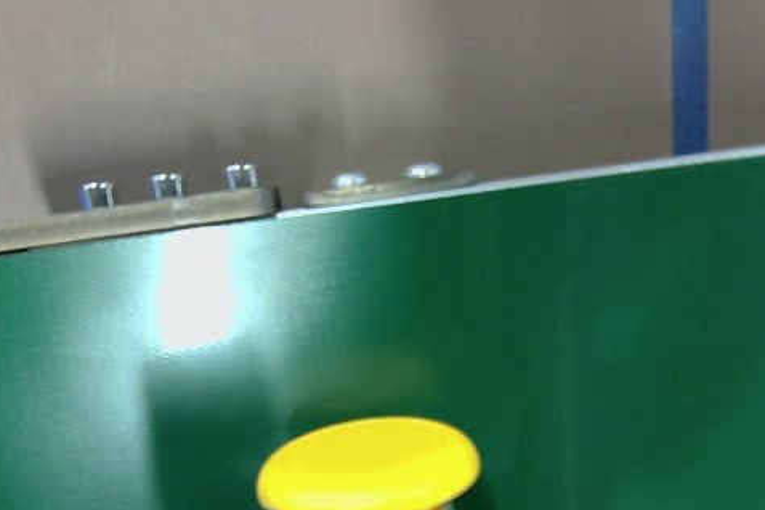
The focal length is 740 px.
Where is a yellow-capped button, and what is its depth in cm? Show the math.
Location: (377, 472)
Edges: (260, 473), (478, 473)
Span in pixels = 478 - 260 = 218 px
Real span ≈ 4.1 cm
Depth = focal length · real span / span in pixels = 740 · 4.1 / 218 = 13.9 cm
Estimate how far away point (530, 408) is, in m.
0.15
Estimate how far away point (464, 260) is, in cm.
14.7
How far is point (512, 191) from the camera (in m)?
0.14
